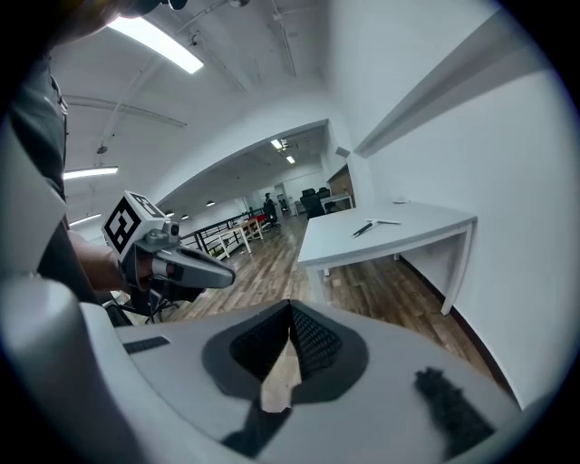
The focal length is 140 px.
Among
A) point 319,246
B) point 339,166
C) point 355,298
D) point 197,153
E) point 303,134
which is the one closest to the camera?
point 319,246

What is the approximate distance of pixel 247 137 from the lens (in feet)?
6.959

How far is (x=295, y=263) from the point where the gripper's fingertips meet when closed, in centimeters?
228.5

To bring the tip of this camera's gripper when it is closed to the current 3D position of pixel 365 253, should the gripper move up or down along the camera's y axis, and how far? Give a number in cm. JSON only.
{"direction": "down", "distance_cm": 3.7}

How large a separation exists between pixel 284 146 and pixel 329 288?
4.589 meters

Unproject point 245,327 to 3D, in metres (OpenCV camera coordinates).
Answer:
(-0.025, 0.052, 0.065)

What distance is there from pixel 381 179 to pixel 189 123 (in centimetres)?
389.9

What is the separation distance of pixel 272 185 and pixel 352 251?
5.490 meters

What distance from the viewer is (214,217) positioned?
515.3cm

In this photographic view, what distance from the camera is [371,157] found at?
1.589m

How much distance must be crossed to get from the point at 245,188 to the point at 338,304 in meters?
4.972

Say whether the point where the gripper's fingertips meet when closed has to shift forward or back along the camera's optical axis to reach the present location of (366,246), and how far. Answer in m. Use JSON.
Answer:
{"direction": "forward", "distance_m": 0.438}

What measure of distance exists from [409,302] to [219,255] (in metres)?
4.217

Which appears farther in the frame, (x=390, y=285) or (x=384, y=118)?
(x=390, y=285)

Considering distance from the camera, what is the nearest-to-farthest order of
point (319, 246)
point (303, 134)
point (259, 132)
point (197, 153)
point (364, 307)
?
point (319, 246) < point (364, 307) < point (259, 132) < point (197, 153) < point (303, 134)

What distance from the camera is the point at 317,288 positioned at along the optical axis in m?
0.666

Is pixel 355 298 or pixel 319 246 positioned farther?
pixel 355 298

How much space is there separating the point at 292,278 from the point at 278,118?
103.61 inches

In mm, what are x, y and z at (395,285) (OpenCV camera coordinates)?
(1046, 532, 1123)

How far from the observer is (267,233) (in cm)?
537.6

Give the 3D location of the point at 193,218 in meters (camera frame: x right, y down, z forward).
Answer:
(-4.086, -0.584, 5.029)

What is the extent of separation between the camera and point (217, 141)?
2232 mm

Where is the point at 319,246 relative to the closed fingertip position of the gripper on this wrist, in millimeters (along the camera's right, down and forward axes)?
(158, 22, 607)

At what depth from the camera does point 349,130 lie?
1.634m

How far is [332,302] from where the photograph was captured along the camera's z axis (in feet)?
4.118

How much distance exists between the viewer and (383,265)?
1.479 m

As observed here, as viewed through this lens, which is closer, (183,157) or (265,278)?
(265,278)
